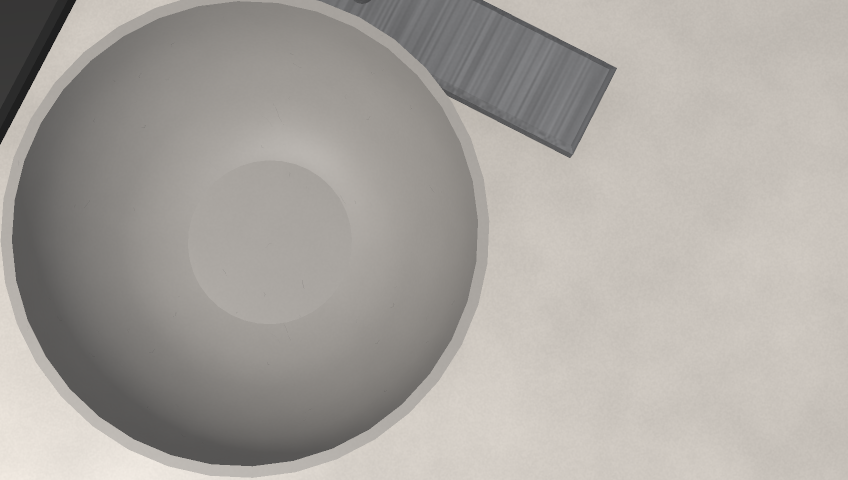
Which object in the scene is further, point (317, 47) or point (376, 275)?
point (376, 275)

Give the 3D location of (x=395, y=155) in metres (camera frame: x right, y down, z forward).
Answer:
(-0.009, -0.025, 0.346)

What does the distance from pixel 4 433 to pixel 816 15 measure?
0.28 meters

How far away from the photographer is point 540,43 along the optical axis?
1.156 feet

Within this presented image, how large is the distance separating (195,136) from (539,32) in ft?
0.36

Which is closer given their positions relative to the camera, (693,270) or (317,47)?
(317,47)

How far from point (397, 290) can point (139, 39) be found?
0.10 metres

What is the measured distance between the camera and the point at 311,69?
34.1cm

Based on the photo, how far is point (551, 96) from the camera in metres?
0.35

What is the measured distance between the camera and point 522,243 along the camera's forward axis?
0.36 m

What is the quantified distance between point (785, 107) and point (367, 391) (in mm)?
158

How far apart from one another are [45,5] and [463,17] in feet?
0.42

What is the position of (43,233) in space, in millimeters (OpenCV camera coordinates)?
(-106, -2, 323)

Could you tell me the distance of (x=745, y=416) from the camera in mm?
357

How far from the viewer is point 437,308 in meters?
0.33

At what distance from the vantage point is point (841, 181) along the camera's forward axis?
0.36 meters

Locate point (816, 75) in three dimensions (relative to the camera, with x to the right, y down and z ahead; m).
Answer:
(0.123, -0.052, 0.364)

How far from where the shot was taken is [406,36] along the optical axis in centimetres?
35.3

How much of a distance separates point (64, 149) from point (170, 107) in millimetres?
35

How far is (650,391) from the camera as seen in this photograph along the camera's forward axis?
358 millimetres
